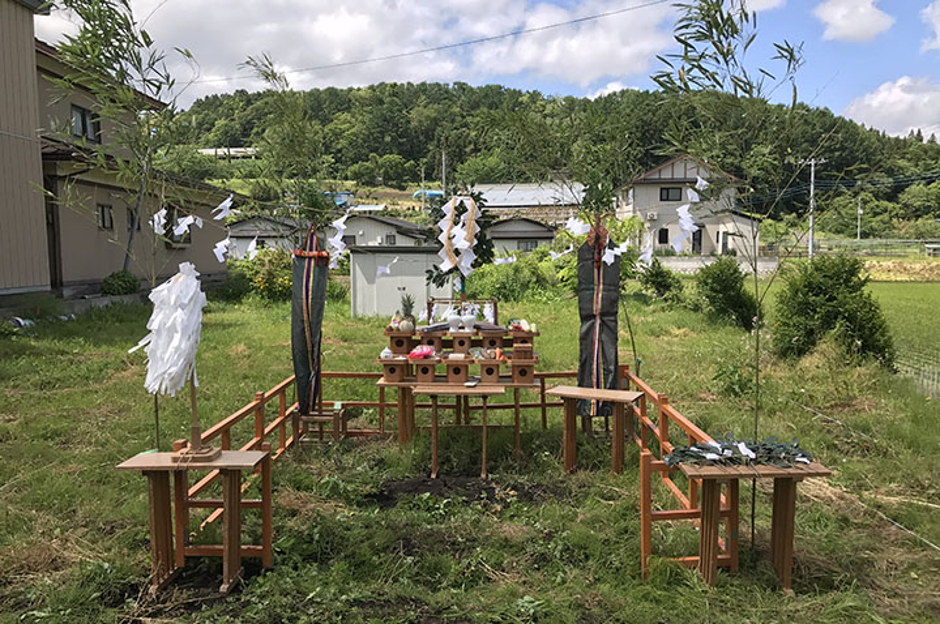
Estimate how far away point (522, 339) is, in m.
6.47
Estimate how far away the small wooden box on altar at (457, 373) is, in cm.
617.8
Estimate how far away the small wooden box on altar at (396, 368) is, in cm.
634.4
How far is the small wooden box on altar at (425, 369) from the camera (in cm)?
630.9
